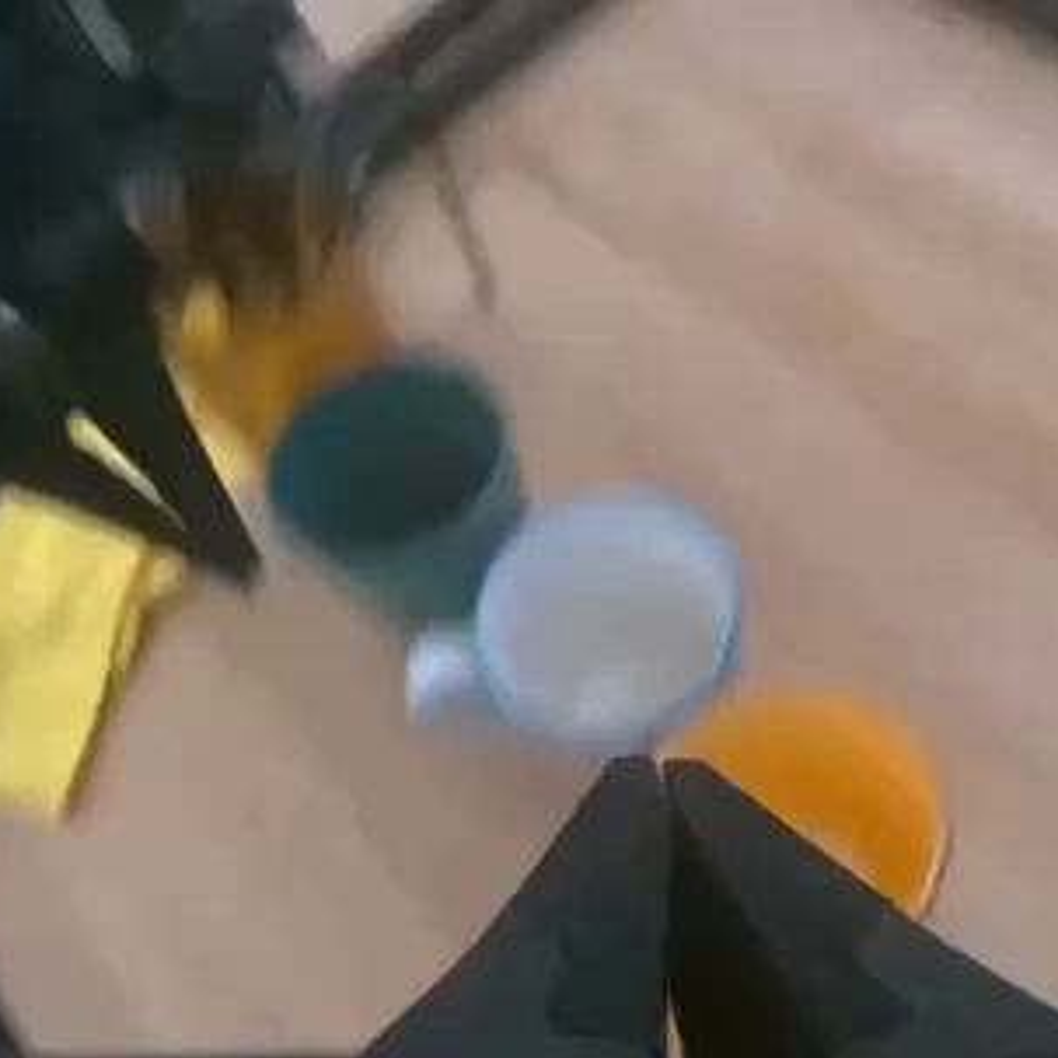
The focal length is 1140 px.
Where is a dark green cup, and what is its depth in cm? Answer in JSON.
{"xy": [399, 494], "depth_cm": 43.1}
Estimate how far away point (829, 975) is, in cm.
6.5
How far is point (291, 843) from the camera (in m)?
0.51
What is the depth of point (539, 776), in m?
0.50
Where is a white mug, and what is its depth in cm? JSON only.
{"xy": [591, 651], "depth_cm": 36.1}
